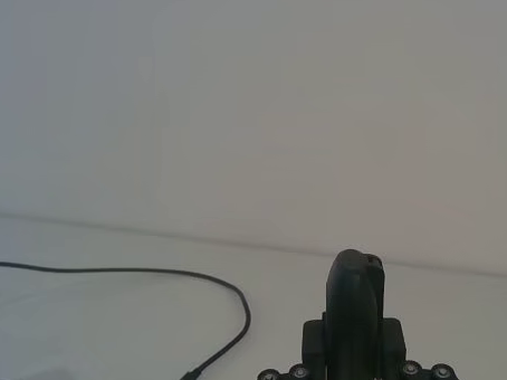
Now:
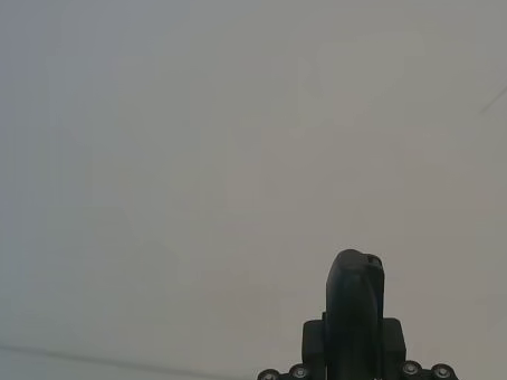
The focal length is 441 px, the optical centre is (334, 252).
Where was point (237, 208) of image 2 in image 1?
[248, 49]
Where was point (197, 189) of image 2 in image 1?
[203, 26]
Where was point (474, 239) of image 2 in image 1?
[504, 88]
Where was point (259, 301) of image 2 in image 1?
[269, 158]
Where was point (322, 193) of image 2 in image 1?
[342, 32]
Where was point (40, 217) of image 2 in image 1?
[27, 60]
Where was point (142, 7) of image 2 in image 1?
out of view
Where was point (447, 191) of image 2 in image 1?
[481, 30]
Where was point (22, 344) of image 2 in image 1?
[18, 208]
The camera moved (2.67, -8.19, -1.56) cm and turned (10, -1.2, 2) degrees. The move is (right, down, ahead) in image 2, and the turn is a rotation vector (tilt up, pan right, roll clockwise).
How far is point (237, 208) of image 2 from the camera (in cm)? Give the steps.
In image 1: (248, 49)
Lens distortion: small
Without the rotation = (248, 49) rotated by (-10, 1.2, -2) degrees = (257, 139)
Shift in y = 139 - 208 = -69 px
Pixels from centre = 139 - 252 = -113 px
Depth = (focal length * move down - pixels from centre * move ahead) / shift = (441 * (-8.19) - (-113) * (-1.56)) / (-69) = (-3611.79 - 176.28) / (-69) = -3788.07 / (-69) = 54.9 cm
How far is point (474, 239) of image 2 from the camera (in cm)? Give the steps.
In image 1: (504, 88)
Lens distortion: small
Without the rotation = (504, 88) rotated by (-10, 1.2, -2) degrees = (502, 164)
Shift in y = 164 - 239 = -75 px
Pixels from centre = 164 - 252 = -88 px
Depth = (focal length * move down - pixels from centre * move ahead) / shift = (441 * (-8.19) - (-88) * (-1.56)) / (-75) = (-3611.79 - 137.28) / (-75) = -3749.07 / (-75) = 50.0 cm
